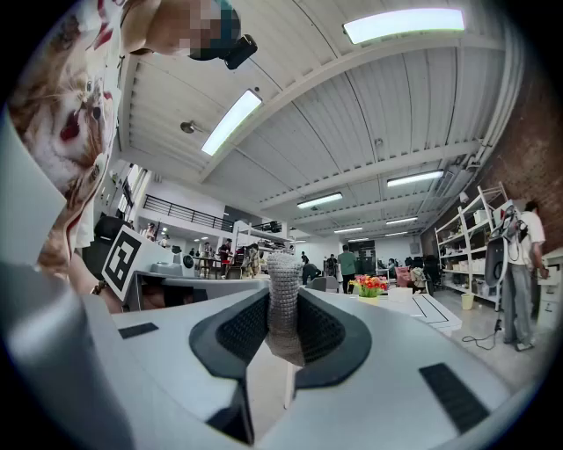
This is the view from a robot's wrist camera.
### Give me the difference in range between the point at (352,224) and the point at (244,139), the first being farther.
I'd say 3.66 m.

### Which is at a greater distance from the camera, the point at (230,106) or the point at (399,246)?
The point at (399,246) is the farther one.

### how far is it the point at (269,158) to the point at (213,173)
Looks like 1.47 m.

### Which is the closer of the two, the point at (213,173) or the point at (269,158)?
The point at (269,158), it seems.

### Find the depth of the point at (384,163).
About 2.12 m from the camera.

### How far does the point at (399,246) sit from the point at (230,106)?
About 7.45 m, straight-line.

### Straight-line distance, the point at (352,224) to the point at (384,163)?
Approximately 3.90 m.

